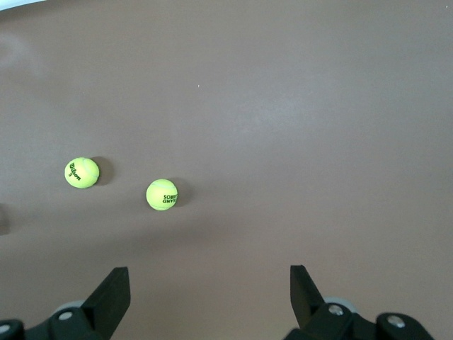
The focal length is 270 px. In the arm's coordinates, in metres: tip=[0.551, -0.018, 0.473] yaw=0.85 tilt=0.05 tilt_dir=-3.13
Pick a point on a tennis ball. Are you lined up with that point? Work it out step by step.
Tennis ball: at (163, 191)
Spot straight below the gripper: (228, 180)
Gap right in the image: about -0.139 m
Gap up in the image: about -0.016 m
Image right, in the arm's axes = (cos(yaw), sin(yaw)) = (cos(0.85), sin(0.85)) = (0.660, 0.751)
Image up, in the arm's axes = (-sin(yaw), cos(yaw)) = (-0.751, 0.660)
Move = gap right * image right + gap up * image up = -0.139 * (0.660, 0.751) + (-0.016) * (-0.751, 0.660) = (-0.080, -0.115) m
Target = tip + move = (0.551, -0.018) + (-0.080, -0.115) = (0.471, -0.133) m
Length of the move = sqrt((-0.080)^2 + (-0.115)^2) = 0.140 m
Lined up (within 0.02 m)? 0.140 >= 0.02, so no
